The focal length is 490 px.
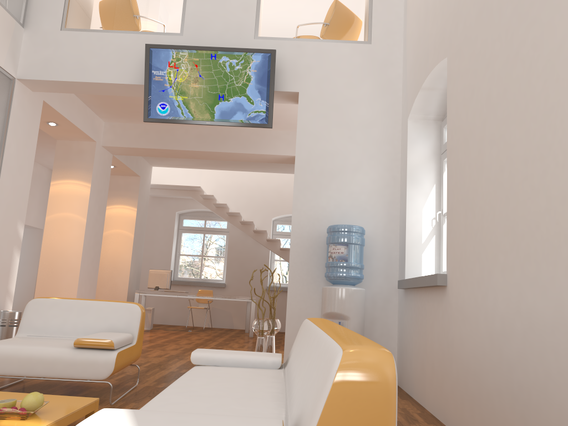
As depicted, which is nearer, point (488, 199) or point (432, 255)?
point (488, 199)

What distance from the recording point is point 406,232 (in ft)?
15.7

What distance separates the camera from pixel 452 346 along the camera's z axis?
3.20 metres

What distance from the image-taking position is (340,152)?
525 centimetres

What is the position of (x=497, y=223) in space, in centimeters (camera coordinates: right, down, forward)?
(112, 6, 259)

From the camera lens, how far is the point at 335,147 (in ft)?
17.2

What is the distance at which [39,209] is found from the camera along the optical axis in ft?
36.5

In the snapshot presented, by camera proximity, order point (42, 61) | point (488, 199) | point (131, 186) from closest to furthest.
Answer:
point (488, 199) → point (42, 61) → point (131, 186)

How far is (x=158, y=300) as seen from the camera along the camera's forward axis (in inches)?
447

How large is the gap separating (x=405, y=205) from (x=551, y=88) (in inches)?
111

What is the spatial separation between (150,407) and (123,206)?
8530mm

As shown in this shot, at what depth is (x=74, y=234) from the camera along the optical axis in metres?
7.45

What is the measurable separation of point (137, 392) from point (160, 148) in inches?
192

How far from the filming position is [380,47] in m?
5.44

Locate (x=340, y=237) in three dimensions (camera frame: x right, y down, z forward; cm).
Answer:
(53, 23, 466)

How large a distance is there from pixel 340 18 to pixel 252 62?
1190mm

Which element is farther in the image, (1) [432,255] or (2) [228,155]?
(2) [228,155]

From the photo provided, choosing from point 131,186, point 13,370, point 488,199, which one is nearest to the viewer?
point 488,199

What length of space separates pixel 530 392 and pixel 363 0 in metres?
4.69

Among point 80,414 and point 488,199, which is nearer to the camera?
point 80,414

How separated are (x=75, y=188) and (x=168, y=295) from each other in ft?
8.96

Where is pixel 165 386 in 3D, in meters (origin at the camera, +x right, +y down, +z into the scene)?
(-0.97, 1.41, 3.99)

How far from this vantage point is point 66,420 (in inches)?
93.4
